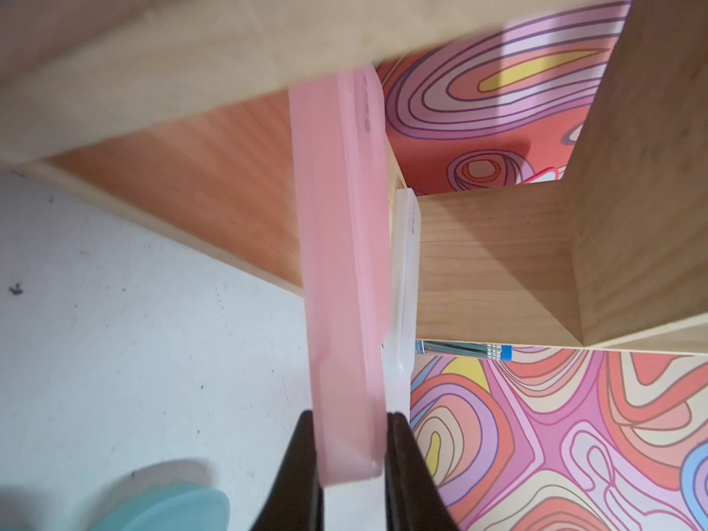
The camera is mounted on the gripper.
Input: What's the range from the camera to pixel x=629, y=401? No need to be exact. Tell me briefly.
Output: Roughly 23in.
Input: What's the spatial distance between pixel x=185, y=222 and pixel x=406, y=167? No need to be exact. Tell me briefly.
Output: Roughly 20in in a straight line.
Input: how far pixel x=288, y=502 from pixel x=602, y=104
No need to be exact. Answer in a sentence.
Output: The distance is about 14in.
Input: Which is the more faraway one, pixel x=632, y=132 or pixel x=406, y=167? Answer in a sentence.
Output: My answer is pixel x=406, y=167.
Input: Depth to pixel x=325, y=468, please. No need to be exact. Answer in a sentence.
Output: It's roughly 3in from the lens.
Input: Give the depth of pixel x=185, y=222 relative to the camera. No need to be exact. Answer in a sentence.
Output: The camera is 4in from pixel x=185, y=222.
Input: Tell me the distance between the camera and pixel x=602, y=104. No need to be exact. Answer in a sentence.
Output: The depth is 10in.
Input: I'm checking: pixel x=288, y=502 further than 1in from the camera?
Output: yep
